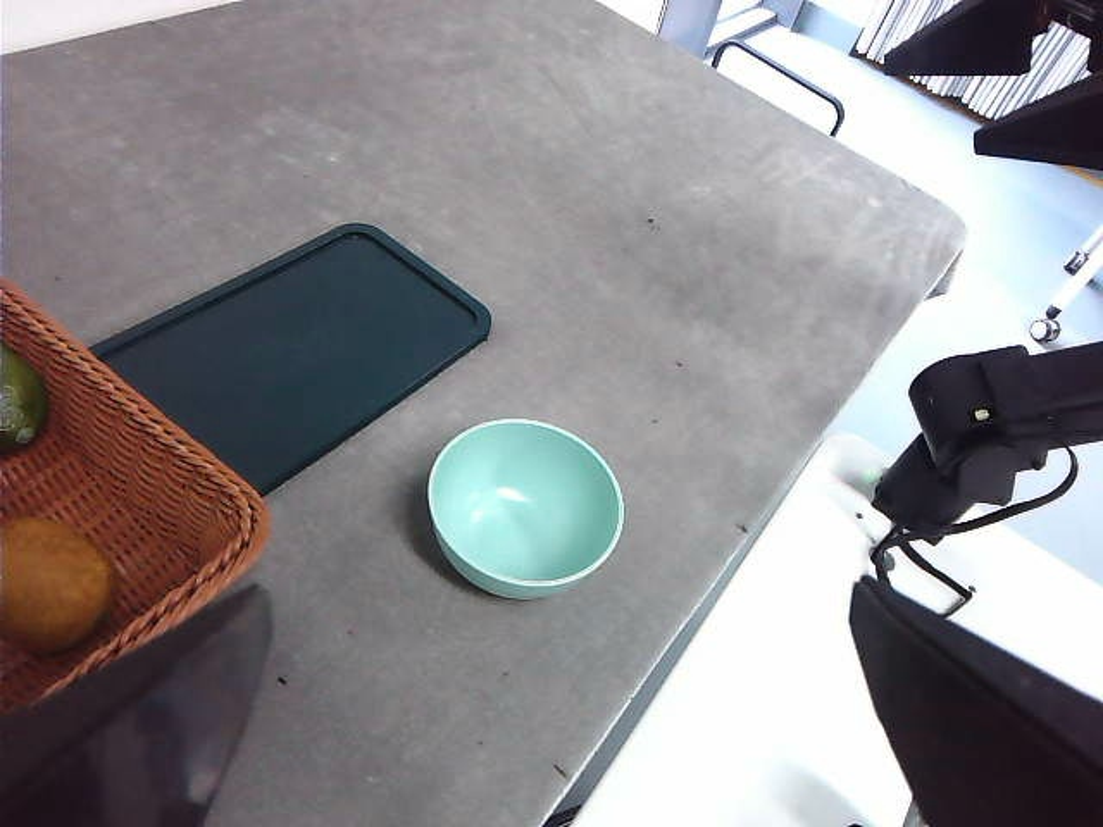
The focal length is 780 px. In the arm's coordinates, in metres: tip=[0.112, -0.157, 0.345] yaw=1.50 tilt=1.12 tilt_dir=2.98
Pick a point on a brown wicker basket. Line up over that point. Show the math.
Brown wicker basket: at (109, 469)
Where the gripper would land: below the picture
Gap right in the picture ≈ -0.216 m
Gap up in the picture ≈ 0.229 m
Picture right, in the arm's axes = (cos(yaw), sin(yaw)) = (cos(1.50), sin(1.50)) = (0.071, 0.997)
Picture up, in the arm's axes = (-sin(yaw), cos(yaw)) = (-0.997, 0.071)
Move = gap right · picture right + gap up · picture up = -0.216 · (0.071, 0.997) + 0.229 · (-0.997, 0.071) = (-0.244, -0.199) m
Goal = tip + move = (0.112, -0.157) + (-0.244, -0.199) = (-0.132, -0.356) m
Distance to move = √((-0.244)² + (-0.199)²) = 0.315 m
Lined up already (within 0.02 m)? 0.315 ≥ 0.02, so no
